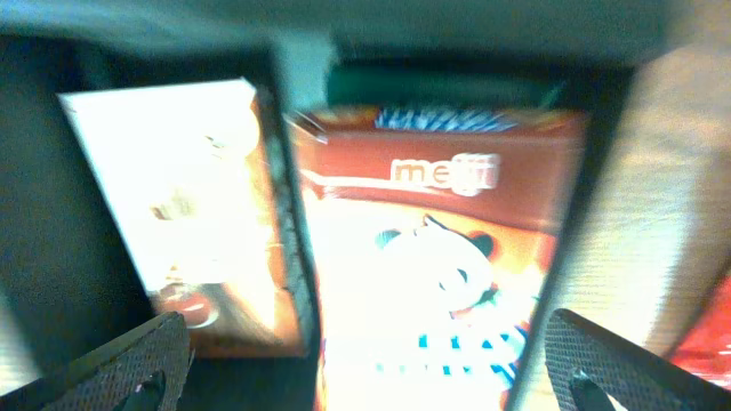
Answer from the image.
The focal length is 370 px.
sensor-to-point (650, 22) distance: 15.1 cm
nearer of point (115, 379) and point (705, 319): point (115, 379)
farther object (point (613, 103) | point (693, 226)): point (693, 226)
